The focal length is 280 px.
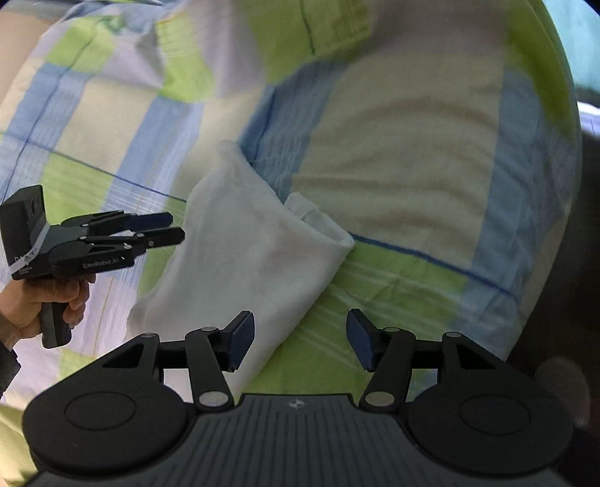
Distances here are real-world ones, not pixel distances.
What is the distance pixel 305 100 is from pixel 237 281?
0.145m

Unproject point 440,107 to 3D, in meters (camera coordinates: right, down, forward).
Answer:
(0.078, -0.077, 0.120)

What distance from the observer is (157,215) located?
10.36 inches

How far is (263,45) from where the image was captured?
0.239 metres

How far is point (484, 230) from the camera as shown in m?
0.098

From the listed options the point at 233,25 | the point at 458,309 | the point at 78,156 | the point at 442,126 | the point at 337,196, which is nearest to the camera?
the point at 458,309

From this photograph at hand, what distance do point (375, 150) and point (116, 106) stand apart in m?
0.452

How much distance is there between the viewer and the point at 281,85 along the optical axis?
0.224 metres

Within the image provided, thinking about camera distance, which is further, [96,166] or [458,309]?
[96,166]

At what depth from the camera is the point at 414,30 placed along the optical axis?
13.8 cm

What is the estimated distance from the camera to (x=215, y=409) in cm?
5.2

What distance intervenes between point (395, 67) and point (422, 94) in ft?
0.112

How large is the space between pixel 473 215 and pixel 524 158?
0.041 metres

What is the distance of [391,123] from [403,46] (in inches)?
2.85

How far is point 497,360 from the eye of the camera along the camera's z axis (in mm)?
60

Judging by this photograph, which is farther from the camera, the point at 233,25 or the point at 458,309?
the point at 233,25

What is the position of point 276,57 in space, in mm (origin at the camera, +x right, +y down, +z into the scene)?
(-21, -205, 242)

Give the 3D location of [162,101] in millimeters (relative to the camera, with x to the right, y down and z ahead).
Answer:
(-229, -254, 385)

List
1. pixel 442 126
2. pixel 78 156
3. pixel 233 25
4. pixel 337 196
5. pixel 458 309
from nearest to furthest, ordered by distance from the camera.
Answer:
pixel 458 309 → pixel 442 126 → pixel 337 196 → pixel 233 25 → pixel 78 156

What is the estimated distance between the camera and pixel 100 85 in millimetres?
326

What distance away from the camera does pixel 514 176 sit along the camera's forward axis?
0.301ft

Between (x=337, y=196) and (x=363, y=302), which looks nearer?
(x=363, y=302)

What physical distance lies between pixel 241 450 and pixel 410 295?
96mm
